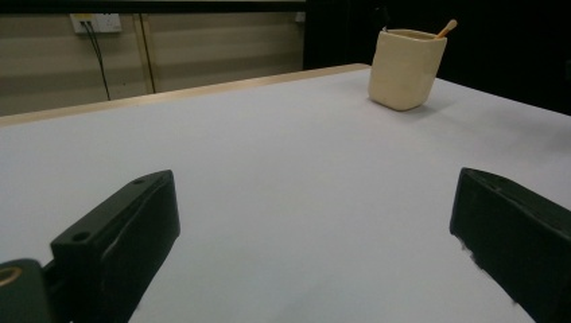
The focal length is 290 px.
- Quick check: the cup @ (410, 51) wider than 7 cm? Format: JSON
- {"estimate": true}
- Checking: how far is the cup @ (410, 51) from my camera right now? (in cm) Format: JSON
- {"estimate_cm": 42.1}
